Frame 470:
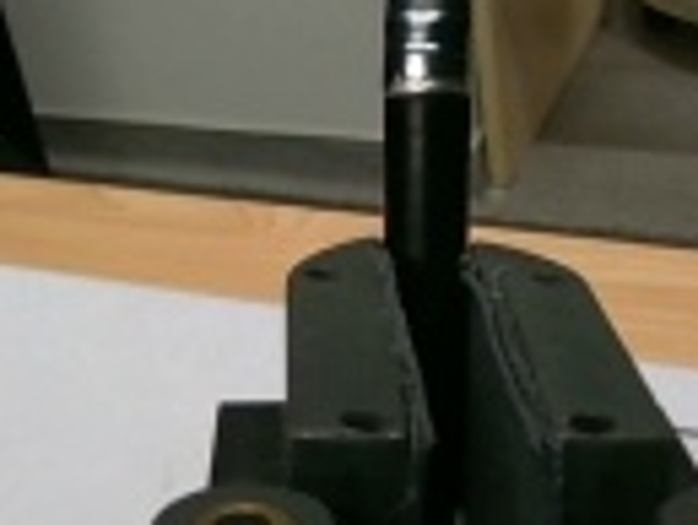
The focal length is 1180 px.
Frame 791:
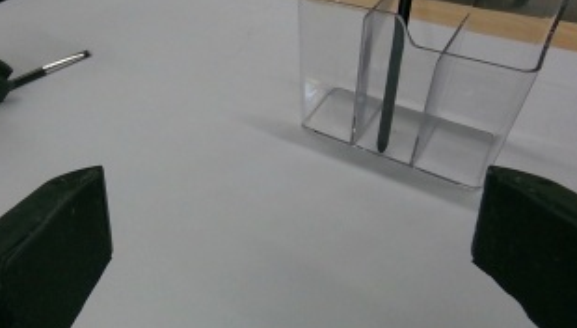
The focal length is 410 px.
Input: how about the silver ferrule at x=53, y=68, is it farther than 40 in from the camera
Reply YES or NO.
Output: NO.
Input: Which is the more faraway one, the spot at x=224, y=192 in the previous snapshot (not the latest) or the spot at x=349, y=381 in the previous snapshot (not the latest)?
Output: spot at x=224, y=192 in the previous snapshot (not the latest)
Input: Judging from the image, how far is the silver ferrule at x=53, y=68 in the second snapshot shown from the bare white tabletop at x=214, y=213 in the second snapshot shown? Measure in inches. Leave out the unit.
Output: 10.0
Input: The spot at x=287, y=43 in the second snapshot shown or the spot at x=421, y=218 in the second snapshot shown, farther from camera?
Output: spot at x=287, y=43 in the second snapshot shown
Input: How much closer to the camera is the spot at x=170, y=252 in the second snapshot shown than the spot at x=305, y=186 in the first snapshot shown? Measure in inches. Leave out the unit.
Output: 59.3
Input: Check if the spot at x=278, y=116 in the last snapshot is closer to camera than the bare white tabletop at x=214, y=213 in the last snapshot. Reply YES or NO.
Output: NO.
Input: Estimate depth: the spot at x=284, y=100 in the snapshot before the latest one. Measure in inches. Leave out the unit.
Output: 67.1
